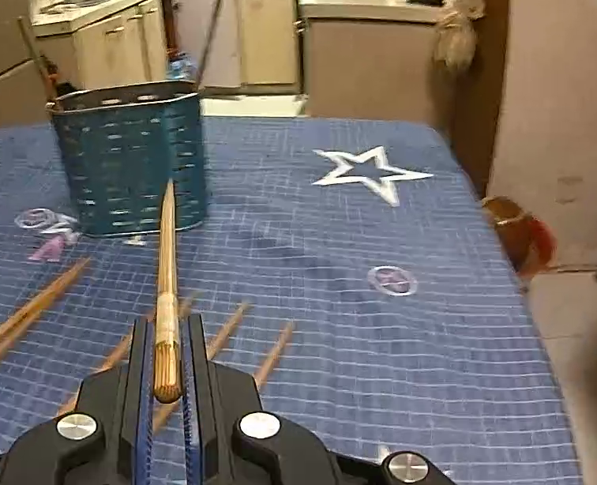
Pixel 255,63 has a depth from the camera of 292 centimetres.
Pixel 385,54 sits 150 centimetres from the camera.
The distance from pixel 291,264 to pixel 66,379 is 22 centimetres.
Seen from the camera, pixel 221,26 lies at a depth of 278 centimetres.
